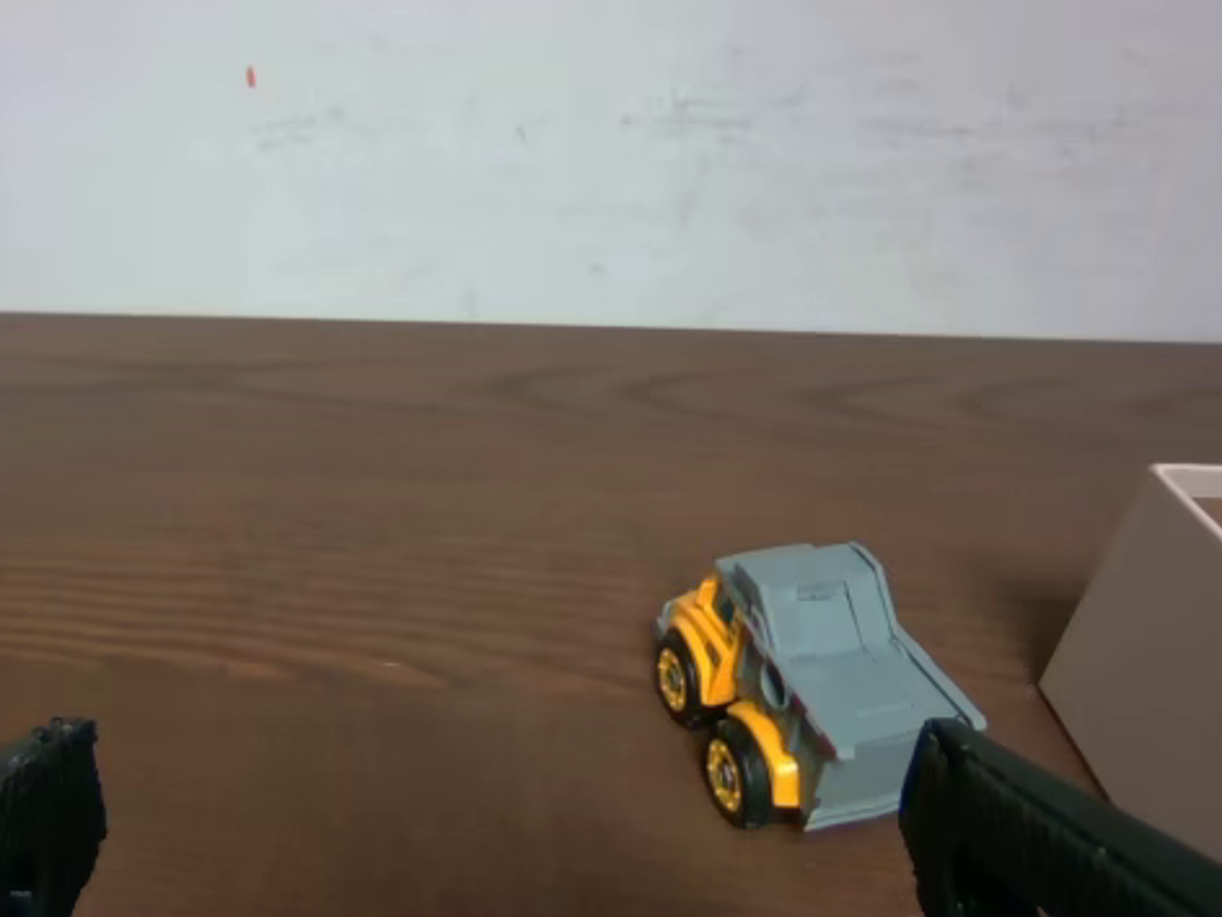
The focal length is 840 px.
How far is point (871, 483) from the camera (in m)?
0.439
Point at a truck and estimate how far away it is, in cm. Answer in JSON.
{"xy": [798, 672], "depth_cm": 24.7}
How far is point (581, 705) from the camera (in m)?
0.317
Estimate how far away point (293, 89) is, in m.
0.550
